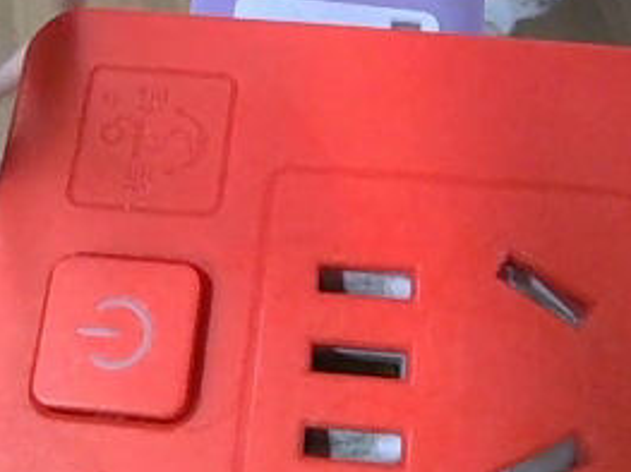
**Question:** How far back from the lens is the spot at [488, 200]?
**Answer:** About 77mm

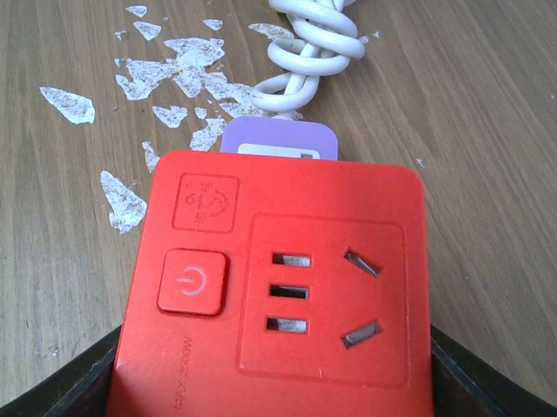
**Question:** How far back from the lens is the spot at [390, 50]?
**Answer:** About 220mm

